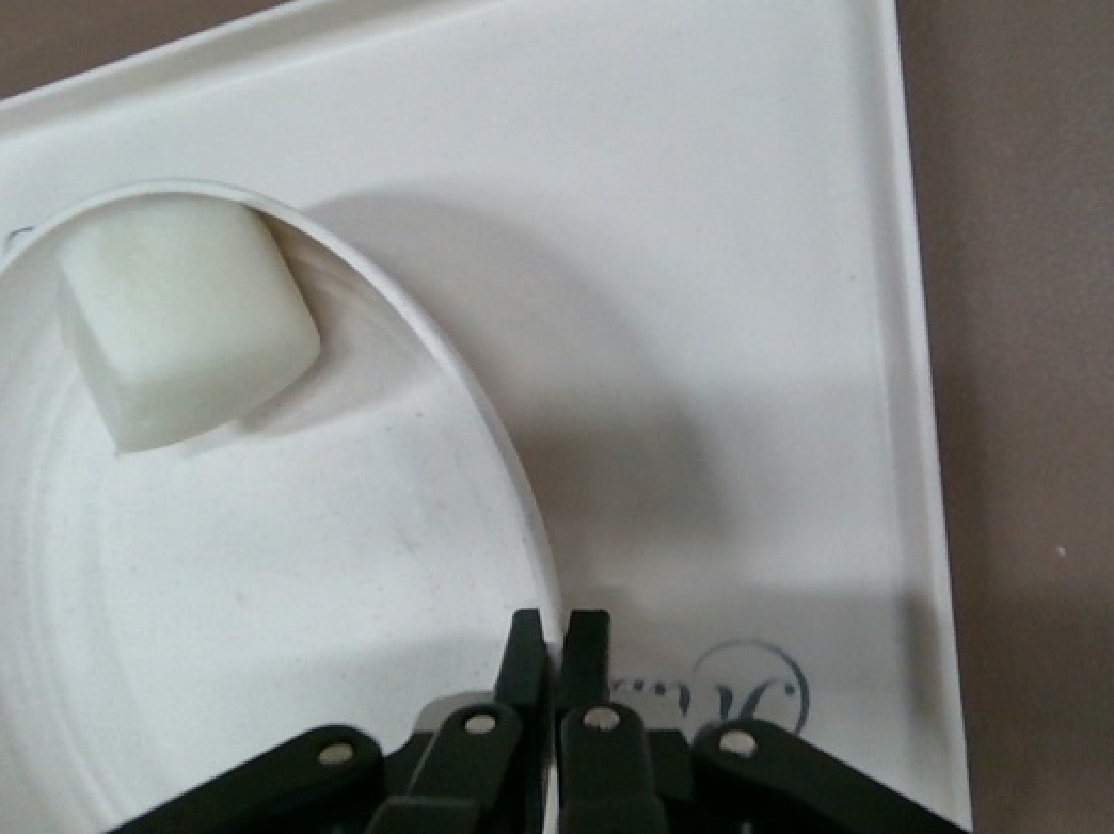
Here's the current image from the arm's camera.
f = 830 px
**Question:** I'd like the distance from the camera to the bun at pixel [184, 321]. A rough figure will do. Don't use digits.
**Answer:** One hundred sixty-nine millimetres.

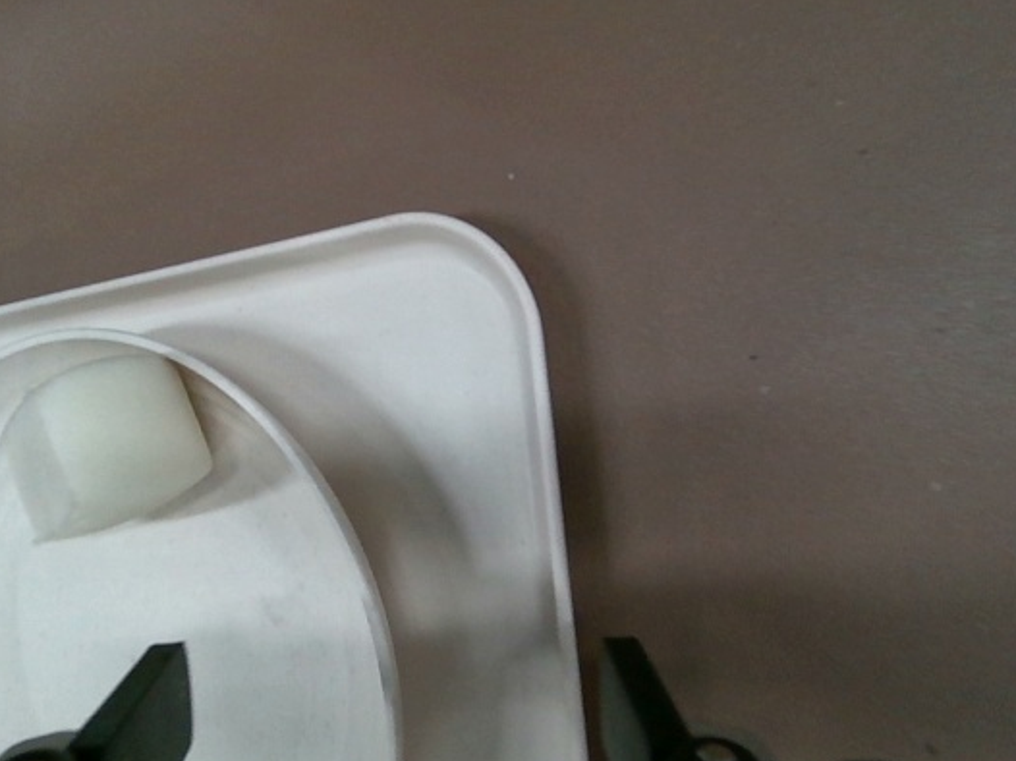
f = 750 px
**Question:** I'd like the distance from the camera to the bun at pixel [105, 443]. A rough figure will do. Don't use digits.
**Answer:** One hundred ninety-one millimetres.

